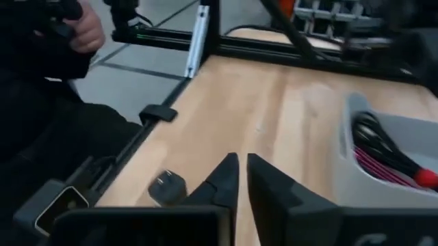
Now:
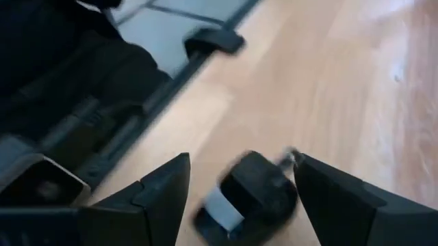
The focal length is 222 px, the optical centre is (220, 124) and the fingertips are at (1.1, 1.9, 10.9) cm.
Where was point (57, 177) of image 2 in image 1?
[76, 198]
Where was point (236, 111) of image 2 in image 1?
[172, 156]
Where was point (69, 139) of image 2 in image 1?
[78, 179]
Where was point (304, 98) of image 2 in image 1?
[210, 145]
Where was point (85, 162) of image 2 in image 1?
[85, 192]
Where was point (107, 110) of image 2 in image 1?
[97, 162]
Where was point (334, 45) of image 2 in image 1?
[228, 112]
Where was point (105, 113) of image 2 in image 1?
[96, 164]
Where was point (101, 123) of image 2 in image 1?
[94, 170]
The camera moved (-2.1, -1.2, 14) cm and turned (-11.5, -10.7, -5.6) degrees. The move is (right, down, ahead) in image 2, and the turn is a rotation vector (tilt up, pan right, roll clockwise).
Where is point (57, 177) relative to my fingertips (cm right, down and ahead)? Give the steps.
Same point in image 1: (76, 198)
Lens distortion: small
Corrected for the turn = (76, 198) rotated by (11.5, 10.7, 5.6) degrees = (130, 136)
Disparity in x = 130 - 57 = 73 px
Pixels from centre = 130 - 220 = -90 px
Depth = (focal length * move right - pixels from centre * move ahead) / disparity = (222 * (-2.1) - (-90) * 14) / 73 = (-466.2 - (-1260)) / 73 = 793.8 / 73 = 10.9 cm
Right of the camera = (x - centre x) * depth / focal length = (57 - 220) * 10.9 / 222 = -8.0 cm
Down from the camera = (y - centre y) * depth / focal length = (177 - 124) * 10.9 / 222 = 2.6 cm
From the fingertips = (right, down, depth) - fingertips = (-8.0, 2.6, 10.9) - (1.1, 1.9, 10.9) = (-9.1, 0.7, 0.0) cm
Would the fingertips close on that exact spot? no
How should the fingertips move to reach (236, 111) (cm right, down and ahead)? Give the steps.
Same point in image 1: (172, 156)
Lens distortion: small
Corrected for the turn = (172, 156) rotated by (11.5, 10.7, 5.6) degrees = (214, 108)
Disparity in x = 214 - 236 = -22 px
Pixels from centre = 214 - 220 = -6 px
Depth = (focal length * move right - pixels from centre * move ahead) / disparity = (222 * (-2.1) - (-6) * 14) / (-22) = (-466.2 - (-84)) / (-22) = -382.2 / (-22) = 17.4 cm
Right of the camera = (x - centre x) * depth / focal length = (236 - 220) * 17.4 / 222 = 1.3 cm
Down from the camera = (y - centre y) * depth / focal length = (111 - 124) * 17.4 / 222 = -1.0 cm
From the fingertips = (right, down, depth) - fingertips = (1.3, -1.0, 17.4) - (1.1, 1.9, 10.9) = (0.2, -2.9, 6.5) cm
Would the fingertips close on that exact spot? no
